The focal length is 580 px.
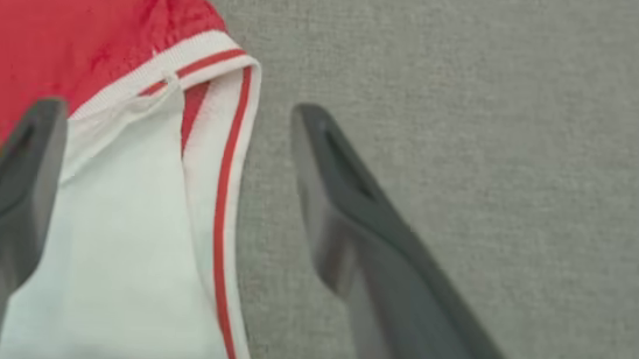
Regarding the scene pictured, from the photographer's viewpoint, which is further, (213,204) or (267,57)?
(267,57)

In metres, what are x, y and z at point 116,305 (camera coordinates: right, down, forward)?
(-0.060, 0.038, 0.169)

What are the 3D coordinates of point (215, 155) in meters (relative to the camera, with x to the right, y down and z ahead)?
(-0.035, -0.008, 0.192)

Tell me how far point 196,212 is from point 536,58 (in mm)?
155

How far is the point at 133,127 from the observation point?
7.30 inches

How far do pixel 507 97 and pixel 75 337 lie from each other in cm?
18.0

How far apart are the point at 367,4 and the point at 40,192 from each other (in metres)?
0.185

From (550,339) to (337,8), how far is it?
0.453 feet

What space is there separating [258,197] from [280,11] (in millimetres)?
79

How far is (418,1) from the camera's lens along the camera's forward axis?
0.807ft

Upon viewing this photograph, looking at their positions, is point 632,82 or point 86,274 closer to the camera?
point 86,274

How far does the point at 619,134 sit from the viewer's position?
25.0 cm

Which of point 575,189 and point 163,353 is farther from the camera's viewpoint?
point 575,189

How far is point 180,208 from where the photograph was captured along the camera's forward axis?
18.2cm

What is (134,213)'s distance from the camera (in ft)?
0.584

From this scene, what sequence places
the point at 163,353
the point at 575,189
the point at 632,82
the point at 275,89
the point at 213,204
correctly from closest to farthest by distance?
1. the point at 163,353
2. the point at 213,204
3. the point at 275,89
4. the point at 575,189
5. the point at 632,82

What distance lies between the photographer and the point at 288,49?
0.221 metres

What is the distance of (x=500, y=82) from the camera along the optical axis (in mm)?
243

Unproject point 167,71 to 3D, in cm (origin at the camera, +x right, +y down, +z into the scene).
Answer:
(-5.2, -3.7, 19.0)

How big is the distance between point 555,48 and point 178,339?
19.1 centimetres

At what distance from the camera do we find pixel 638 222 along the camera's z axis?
0.240m

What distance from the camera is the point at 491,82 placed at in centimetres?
24.2

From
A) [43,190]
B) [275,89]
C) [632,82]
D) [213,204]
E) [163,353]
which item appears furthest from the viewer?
[632,82]
